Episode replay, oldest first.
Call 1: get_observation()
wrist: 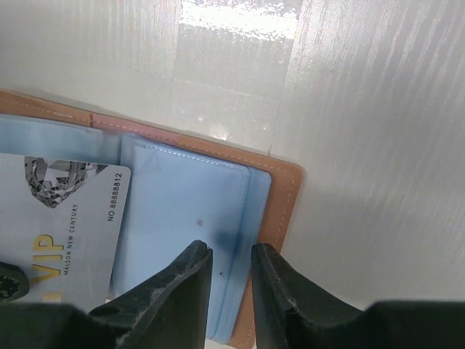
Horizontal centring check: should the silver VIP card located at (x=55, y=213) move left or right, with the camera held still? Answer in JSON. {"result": "right"}
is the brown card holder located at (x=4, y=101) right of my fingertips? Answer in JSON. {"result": false}
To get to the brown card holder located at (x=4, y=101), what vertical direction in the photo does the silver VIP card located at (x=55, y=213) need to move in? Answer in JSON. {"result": "up"}
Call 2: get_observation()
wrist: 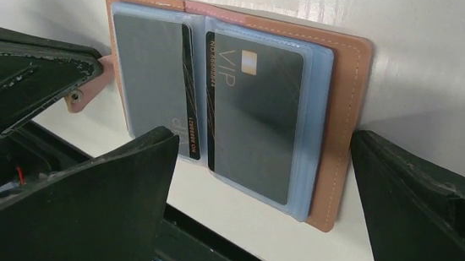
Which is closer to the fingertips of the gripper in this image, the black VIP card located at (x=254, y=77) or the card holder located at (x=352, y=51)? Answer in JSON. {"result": "black VIP card"}
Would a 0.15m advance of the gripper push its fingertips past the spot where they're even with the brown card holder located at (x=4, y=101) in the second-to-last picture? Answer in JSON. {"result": true}
